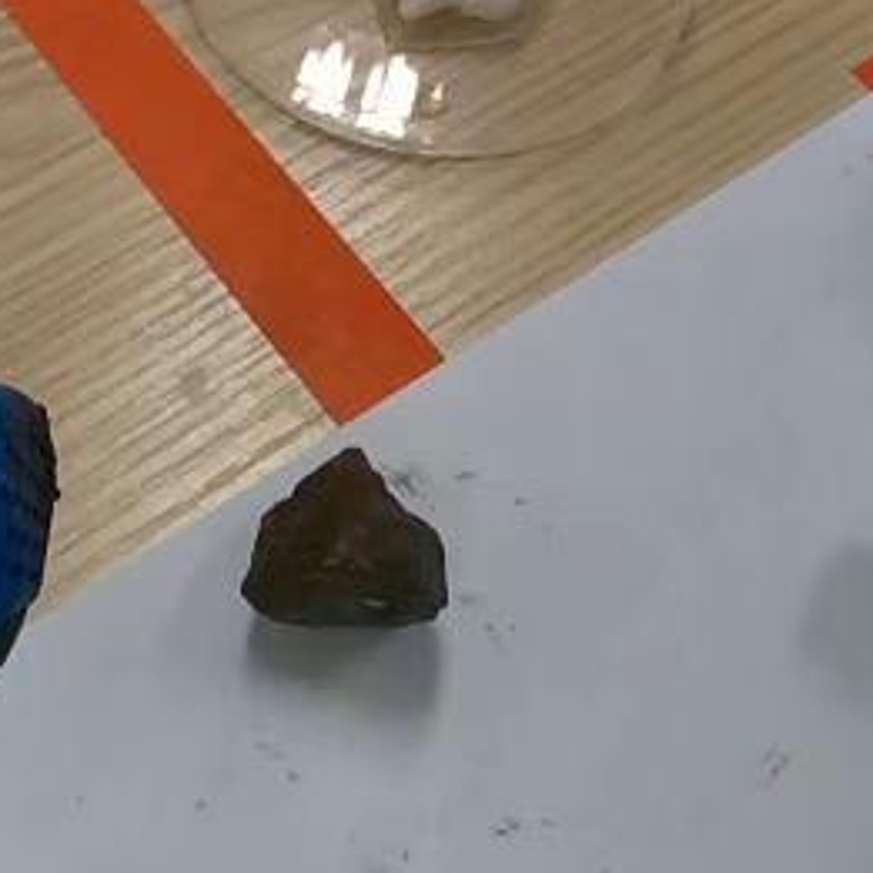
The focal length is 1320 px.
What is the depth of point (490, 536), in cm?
18.4
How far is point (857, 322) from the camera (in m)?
0.206
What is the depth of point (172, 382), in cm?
19.2
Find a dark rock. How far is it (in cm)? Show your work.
Location: (346, 556)
Edges: (282, 502), (397, 628)
Size in pixels = sqrt((397 - 282)**2 + (628 - 502)**2) = 171 px
True size ~ 2.2 cm
Depth = focal length * true size / size in pixels = 1320 * 2.2 / 171 = 17.0 cm
